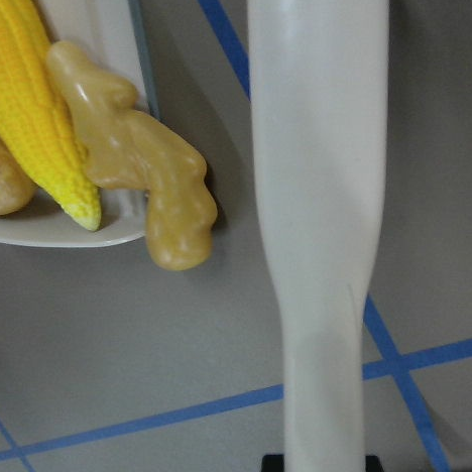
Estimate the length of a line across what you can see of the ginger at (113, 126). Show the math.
Physical size ≈ 12.8 cm
Opposite edges: (51, 47), (211, 250)
Size in pixels = sqrt((211 - 51)^2 + (250 - 47)^2) = 258 px
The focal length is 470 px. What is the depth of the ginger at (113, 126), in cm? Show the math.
Depth = focal length * physical size / size in pixels = 470 * 12.8 / 258 = 23.3 cm
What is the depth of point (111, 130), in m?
0.234
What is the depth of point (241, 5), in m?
0.218
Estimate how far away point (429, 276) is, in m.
0.231
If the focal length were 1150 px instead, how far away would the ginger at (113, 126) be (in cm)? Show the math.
Depth = focal length * physical size / size in pixels = 1150 * 12.8 / 258 = 57.1 cm
